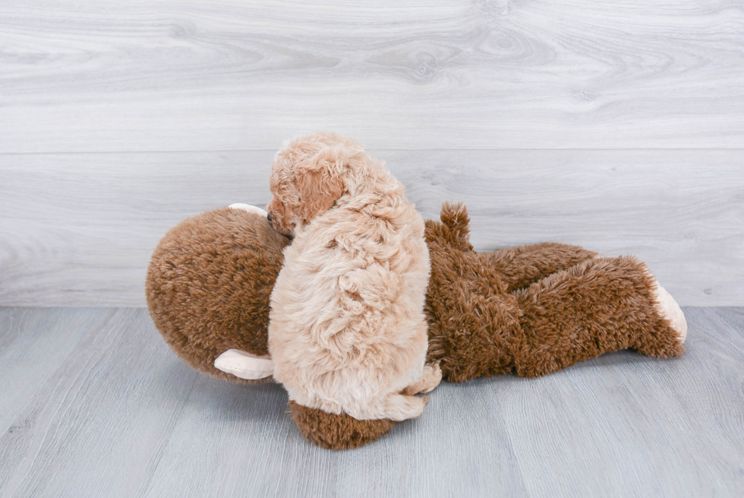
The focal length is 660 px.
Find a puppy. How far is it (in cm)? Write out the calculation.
Pixel: (348, 283)
Edges: (326, 135), (369, 418)
Size in the image = √((369 - 326)² + (418 - 135)²) = 286 px
Actual size ≈ 25.1 cm
Distance from the camera = focal length × actual size / size in the image = 660 × 25.1 / 286 = 57.9 cm
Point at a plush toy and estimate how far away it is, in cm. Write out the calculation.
Pixel: (461, 306)
Edges: (149, 299), (685, 321)
Size in the image = √((685 - 149)² + (321 - 299)²) = 536 px
Actual size ≈ 54.8 cm
Distance from the camera = focal length × actual size / size in the image = 660 × 54.8 / 536 = 67.5 cm
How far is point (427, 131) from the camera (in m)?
0.760
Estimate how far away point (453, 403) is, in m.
0.665
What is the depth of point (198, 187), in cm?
79.6
